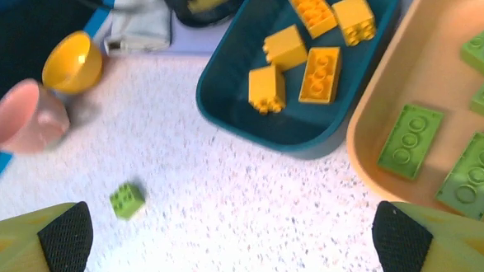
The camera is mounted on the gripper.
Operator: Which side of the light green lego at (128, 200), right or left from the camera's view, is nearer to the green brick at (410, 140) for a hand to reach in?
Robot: right
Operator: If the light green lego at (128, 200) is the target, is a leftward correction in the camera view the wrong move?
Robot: no
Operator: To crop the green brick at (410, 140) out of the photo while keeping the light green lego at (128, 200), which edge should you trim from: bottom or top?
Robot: top
